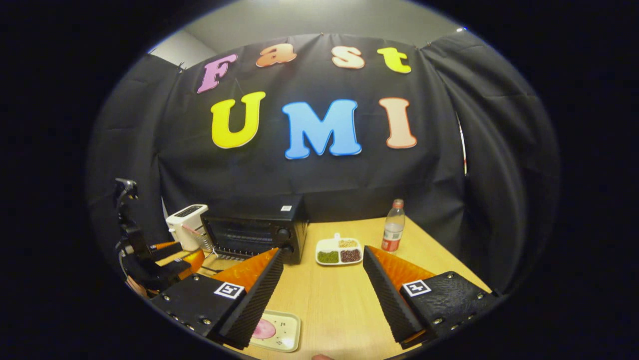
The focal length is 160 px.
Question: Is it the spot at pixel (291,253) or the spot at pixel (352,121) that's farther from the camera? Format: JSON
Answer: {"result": "spot at pixel (352,121)"}

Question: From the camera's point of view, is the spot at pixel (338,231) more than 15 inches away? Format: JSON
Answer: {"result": true}

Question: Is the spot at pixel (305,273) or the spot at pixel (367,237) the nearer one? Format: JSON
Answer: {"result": "spot at pixel (305,273)"}

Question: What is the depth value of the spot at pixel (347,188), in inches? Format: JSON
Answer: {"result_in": 31.5}

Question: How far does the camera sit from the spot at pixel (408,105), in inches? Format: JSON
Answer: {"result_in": 28.5}

